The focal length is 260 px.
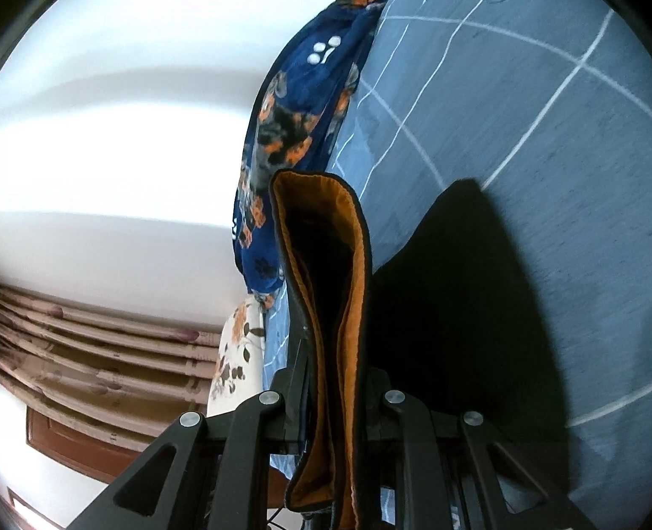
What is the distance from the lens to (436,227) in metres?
0.15

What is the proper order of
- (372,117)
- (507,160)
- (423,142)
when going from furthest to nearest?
(372,117) → (423,142) → (507,160)

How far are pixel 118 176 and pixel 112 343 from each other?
0.96 metres

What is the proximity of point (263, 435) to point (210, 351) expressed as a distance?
4.463 feet

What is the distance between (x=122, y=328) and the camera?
42.68 inches

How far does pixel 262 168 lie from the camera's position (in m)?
0.47

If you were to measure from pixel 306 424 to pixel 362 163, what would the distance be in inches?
11.21

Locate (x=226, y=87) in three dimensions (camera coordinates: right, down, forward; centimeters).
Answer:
(-22.6, -40.8, 45.9)

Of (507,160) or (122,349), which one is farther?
(122,349)

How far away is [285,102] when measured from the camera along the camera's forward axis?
38.4 centimetres

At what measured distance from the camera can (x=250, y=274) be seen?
27.80 inches

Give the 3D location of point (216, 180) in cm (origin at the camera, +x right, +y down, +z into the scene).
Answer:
(-30.7, -24.0, 66.1)

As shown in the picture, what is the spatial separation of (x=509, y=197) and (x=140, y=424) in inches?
57.91

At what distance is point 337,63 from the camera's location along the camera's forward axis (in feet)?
1.10

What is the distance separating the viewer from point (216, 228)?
0.80 m

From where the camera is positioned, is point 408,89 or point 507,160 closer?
point 507,160

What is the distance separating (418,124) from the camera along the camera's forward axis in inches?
7.46
